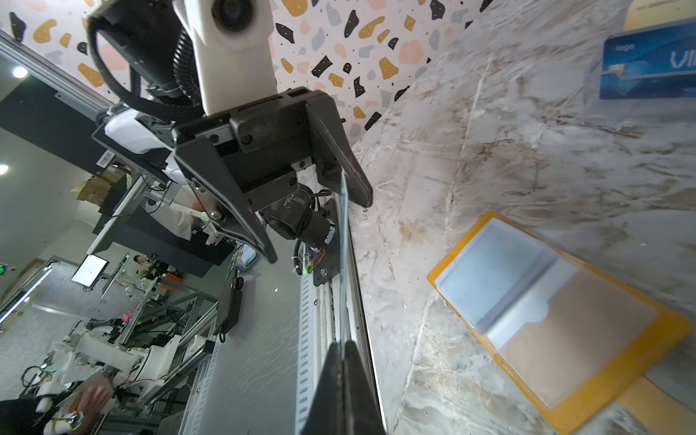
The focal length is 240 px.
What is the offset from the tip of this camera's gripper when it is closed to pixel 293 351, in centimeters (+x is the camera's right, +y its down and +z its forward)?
(-8.1, 16.4, 31.5)

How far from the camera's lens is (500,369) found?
208 millimetres

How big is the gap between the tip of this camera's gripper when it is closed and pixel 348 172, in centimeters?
9.5

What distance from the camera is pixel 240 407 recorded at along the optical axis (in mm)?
444

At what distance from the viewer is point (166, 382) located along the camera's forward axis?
0.731 metres

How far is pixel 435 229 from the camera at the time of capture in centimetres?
32.7

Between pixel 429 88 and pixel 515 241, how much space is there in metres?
0.391

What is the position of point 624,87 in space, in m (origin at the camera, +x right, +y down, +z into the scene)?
(0.264, -0.112, 0.229)

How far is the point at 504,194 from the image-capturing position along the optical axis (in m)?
0.281

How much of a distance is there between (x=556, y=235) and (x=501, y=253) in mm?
48

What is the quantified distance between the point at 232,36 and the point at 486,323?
27.7 centimetres

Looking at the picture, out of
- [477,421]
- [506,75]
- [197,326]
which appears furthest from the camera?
[197,326]

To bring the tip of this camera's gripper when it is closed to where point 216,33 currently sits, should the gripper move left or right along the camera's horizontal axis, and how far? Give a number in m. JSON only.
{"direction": "left", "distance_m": 0.061}

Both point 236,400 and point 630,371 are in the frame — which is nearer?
point 630,371

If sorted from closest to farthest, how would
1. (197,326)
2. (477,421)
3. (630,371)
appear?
(630,371) → (477,421) → (197,326)

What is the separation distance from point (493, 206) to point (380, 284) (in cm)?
17.2

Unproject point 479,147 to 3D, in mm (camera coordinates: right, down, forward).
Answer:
(190, -88, 340)

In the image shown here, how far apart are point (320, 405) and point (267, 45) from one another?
0.167m

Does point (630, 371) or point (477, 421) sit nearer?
point (630, 371)

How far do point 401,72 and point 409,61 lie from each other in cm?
2.8

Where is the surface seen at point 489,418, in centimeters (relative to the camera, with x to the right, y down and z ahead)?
(11.9, 15.5, 19.8)

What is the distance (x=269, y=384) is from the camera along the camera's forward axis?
416 mm

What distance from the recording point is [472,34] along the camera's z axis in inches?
19.47

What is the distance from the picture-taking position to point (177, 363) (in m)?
0.760

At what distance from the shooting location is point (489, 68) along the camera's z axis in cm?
40.6

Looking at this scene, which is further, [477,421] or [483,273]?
[483,273]

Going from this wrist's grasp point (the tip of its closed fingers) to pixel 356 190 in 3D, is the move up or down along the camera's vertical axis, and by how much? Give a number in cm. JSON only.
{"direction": "up", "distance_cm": 6.5}
